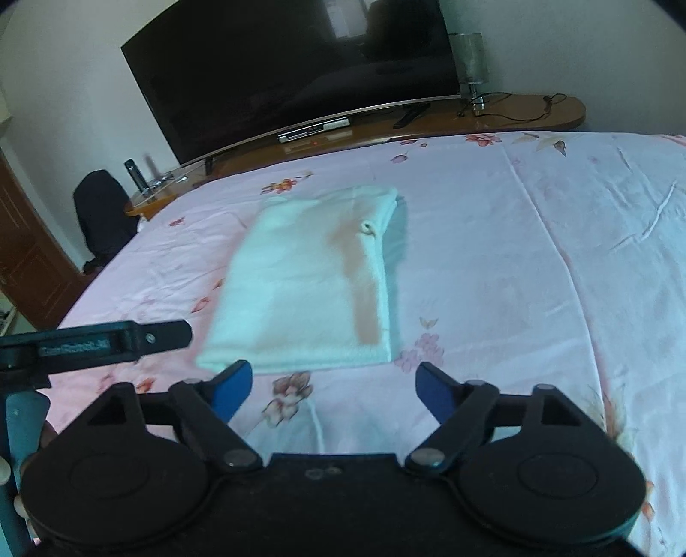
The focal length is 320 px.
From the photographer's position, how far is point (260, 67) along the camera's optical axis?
2.903 ft

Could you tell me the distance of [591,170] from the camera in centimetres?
35.5

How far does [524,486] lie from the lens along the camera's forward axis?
43 mm

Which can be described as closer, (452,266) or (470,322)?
(470,322)

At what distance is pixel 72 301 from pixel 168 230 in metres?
2.857

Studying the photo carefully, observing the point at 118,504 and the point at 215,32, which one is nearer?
the point at 118,504

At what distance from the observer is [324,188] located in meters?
0.521

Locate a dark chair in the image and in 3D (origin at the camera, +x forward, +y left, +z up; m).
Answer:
(103, 214), at (1.720, 1.574, 0.515)

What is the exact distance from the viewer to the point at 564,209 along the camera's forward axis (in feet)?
1.013

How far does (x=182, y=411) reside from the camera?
0.239 ft

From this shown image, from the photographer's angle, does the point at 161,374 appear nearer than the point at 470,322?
No

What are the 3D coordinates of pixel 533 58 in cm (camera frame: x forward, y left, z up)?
(78.1, -75.0, 87.1)

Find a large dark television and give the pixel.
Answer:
[291, 73]

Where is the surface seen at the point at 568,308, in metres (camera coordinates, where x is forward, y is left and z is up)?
(0.225, -0.206, -0.016)

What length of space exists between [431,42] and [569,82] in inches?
24.78

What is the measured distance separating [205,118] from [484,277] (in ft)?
4.002

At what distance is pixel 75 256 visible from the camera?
2.397 metres

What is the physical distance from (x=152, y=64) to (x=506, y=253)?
1378 mm

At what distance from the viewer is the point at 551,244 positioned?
28.1 cm
